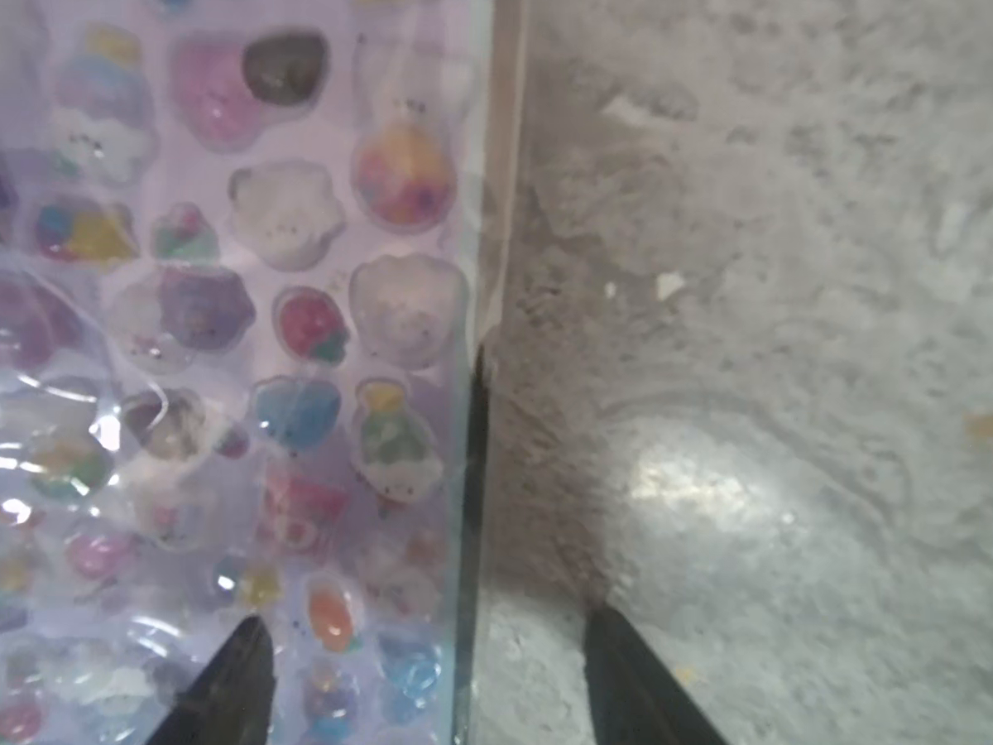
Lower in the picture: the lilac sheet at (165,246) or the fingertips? The fingertips
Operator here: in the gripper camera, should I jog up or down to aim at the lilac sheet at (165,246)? Up
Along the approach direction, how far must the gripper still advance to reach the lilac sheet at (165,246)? Approximately 1.0 centimetres
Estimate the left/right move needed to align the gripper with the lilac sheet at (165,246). Left 3.6 centimetres
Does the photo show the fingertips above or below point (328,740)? Above
